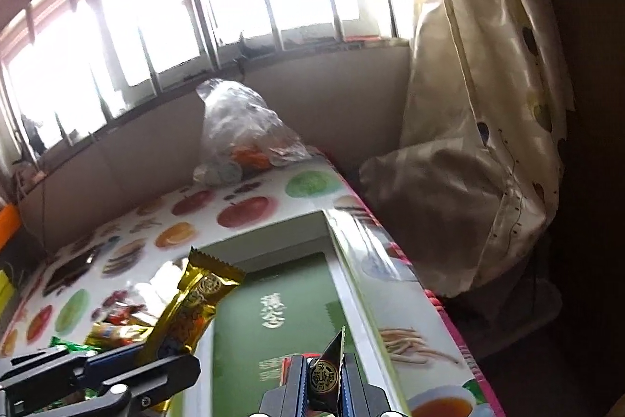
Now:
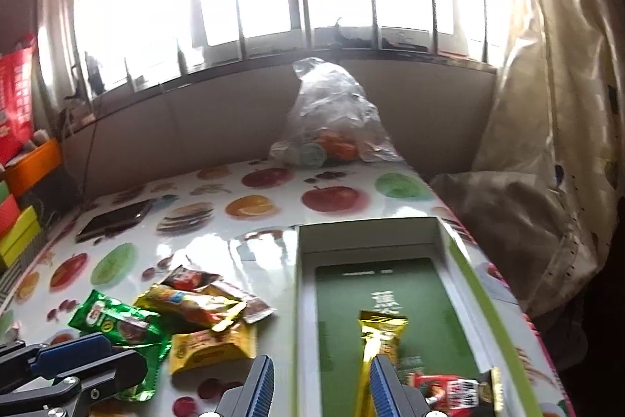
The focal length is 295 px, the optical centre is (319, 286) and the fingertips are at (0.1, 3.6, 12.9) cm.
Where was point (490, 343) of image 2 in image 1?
[370, 329]
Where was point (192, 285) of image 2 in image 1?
[123, 318]
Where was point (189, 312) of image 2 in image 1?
[115, 342]
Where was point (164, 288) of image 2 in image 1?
[101, 325]
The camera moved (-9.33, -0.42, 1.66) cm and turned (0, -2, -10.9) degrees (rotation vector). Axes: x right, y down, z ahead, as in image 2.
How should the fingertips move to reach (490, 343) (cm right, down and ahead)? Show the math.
Match in image 1: (370, 329)
Lens distortion: too large to triangulate
Depth by eye ≈ 19.5 cm
Right of the camera ≈ 13.1 cm
Down from the camera ≈ 4.3 cm
From the fingertips = (right, down, depth) - fingertips = (13.1, 4.3, 19.5) - (0.1, 3.6, 12.9) = (13.0, 0.7, 6.6) cm
Is that point where the fingertips would close? no
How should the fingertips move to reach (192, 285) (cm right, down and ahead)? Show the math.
Match in image 1: (123, 318)
Lens distortion: too large to triangulate
Depth by eye ≈ 28.2 cm
Right of the camera ≈ -12.9 cm
Down from the camera ≈ -0.1 cm
From the fingertips = (right, down, depth) - fingertips = (-12.9, -0.1, 28.2) - (0.1, 3.6, 12.9) = (-13.0, -3.7, 15.3) cm
Is that point where the fingertips would close? no
